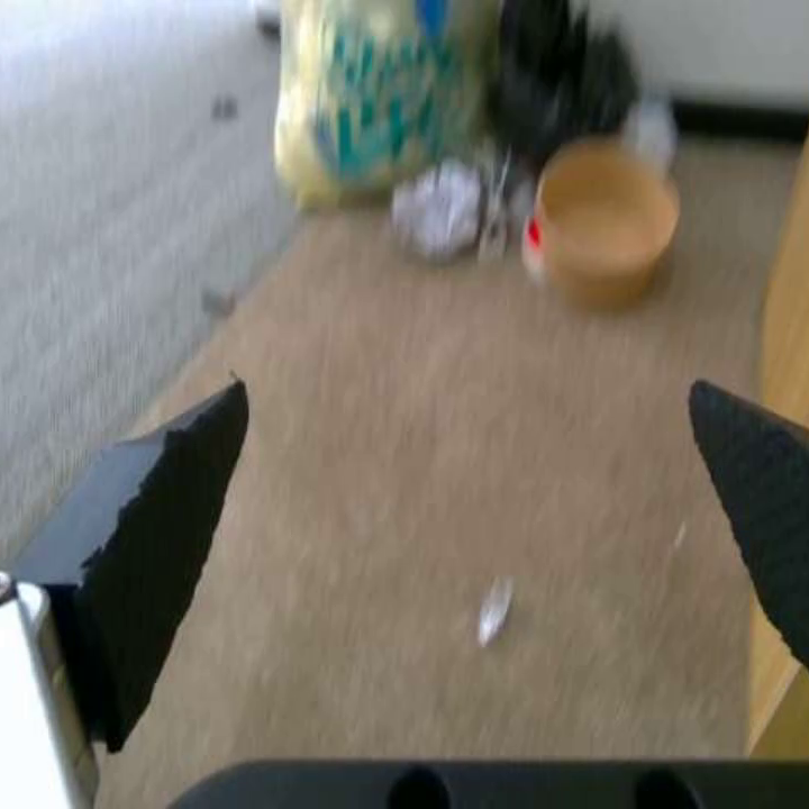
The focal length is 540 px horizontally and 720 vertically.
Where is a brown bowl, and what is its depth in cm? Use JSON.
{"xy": [607, 220], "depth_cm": 59.0}
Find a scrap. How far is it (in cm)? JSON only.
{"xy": [496, 611], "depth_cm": 38.2}
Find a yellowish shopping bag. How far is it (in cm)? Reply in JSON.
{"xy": [380, 96], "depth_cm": 66.0}
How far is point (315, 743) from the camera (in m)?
0.346
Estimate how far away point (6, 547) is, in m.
0.473
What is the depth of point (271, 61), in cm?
117.4
